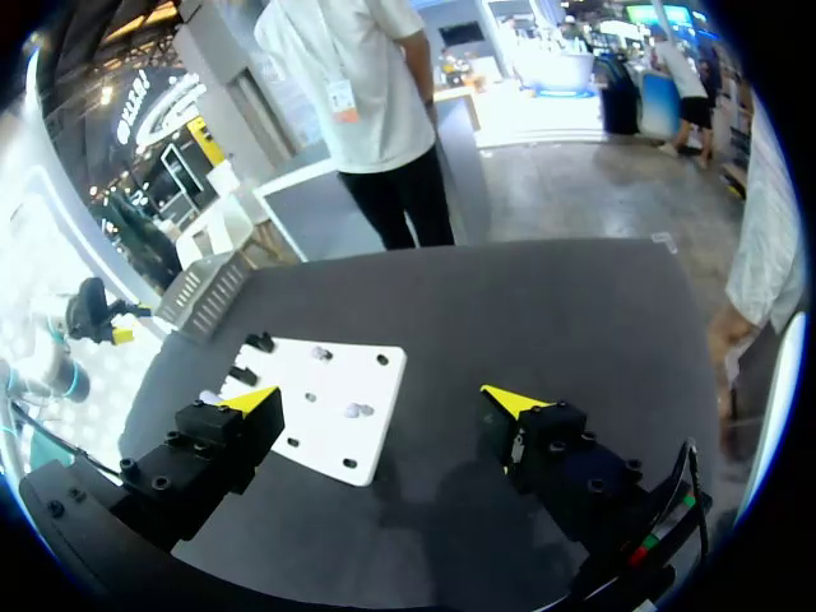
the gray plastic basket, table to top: 77 mm
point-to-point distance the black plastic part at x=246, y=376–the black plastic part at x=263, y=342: 59 mm
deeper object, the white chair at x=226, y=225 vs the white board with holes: the white chair
